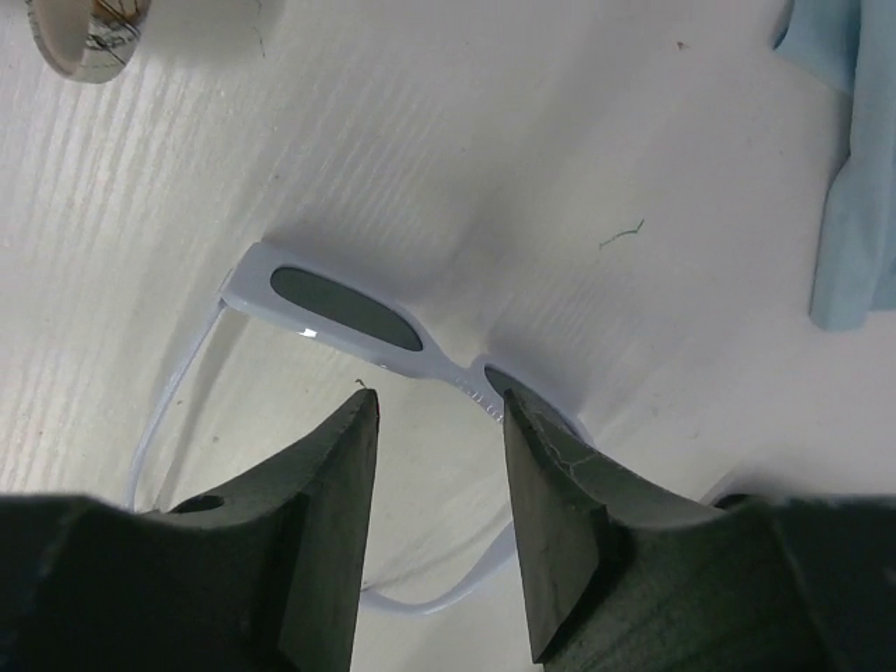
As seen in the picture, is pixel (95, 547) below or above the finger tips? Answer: below
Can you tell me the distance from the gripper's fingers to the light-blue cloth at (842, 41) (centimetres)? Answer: 15.5 centimeters
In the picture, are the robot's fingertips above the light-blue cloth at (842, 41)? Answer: no
